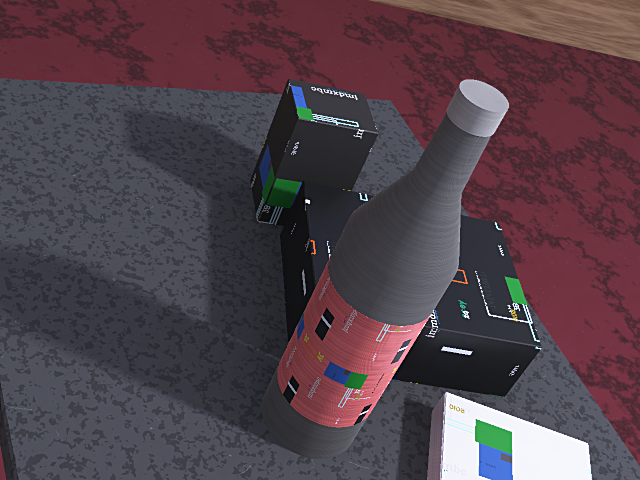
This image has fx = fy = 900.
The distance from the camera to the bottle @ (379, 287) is 21 in.
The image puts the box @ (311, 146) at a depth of 31 in.
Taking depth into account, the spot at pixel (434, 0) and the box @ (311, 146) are 118 in apart.
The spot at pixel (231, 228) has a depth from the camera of 32 in.
